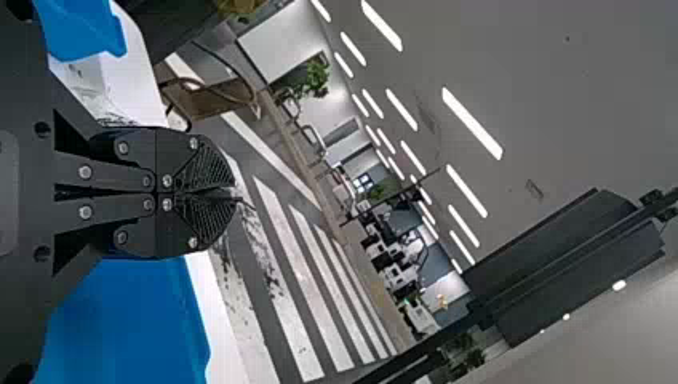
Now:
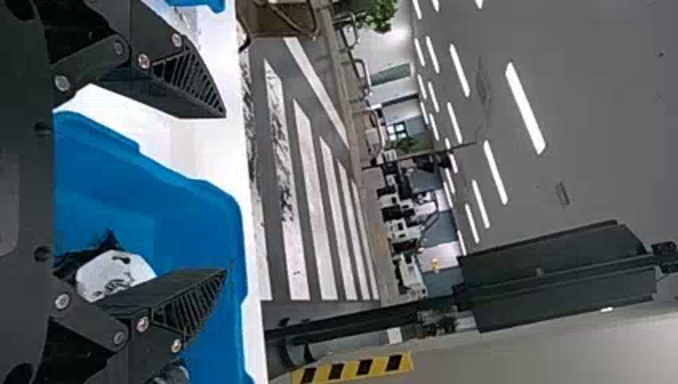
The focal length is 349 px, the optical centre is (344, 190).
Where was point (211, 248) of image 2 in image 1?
[151, 307]
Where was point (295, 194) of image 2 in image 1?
[278, 267]
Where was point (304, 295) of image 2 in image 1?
[317, 373]
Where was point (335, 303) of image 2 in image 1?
[352, 371]
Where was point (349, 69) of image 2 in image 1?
[300, 137]
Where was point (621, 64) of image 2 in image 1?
[538, 58]
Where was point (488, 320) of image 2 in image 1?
[517, 328]
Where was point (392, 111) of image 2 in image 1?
[353, 165]
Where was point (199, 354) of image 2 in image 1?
out of view
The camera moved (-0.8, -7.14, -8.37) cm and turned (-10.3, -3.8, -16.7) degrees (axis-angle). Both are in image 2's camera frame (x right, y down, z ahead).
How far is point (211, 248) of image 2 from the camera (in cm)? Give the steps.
Same point in image 1: (151, 307)
Lens distortion: small
Without the rotation = (151, 307) rotated by (10.3, 3.8, 16.7) degrees = (170, 186)
Disparity in y = 186 - 248 = -62 px
Pixels from centre = 186 - 190 = -4 px
Depth = (focal length × move down - pixels from centre × move ahead) / disparity = (349 × (-7.14) - (-4) × (-8.37)) / (-62) = (-2491.86 - 33.48) / (-62) = -2525.34 / (-62) = 40.7 cm
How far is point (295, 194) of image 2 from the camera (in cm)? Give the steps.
Same point in image 1: (278, 267)
Lens distortion: small
Without the rotation = (278, 267) rotated by (10.3, 3.8, 16.7) degrees = (293, 185)
Disparity in y = 185 - 194 = -9 px, too small to triangulate
Depth ≈ 320.6 cm
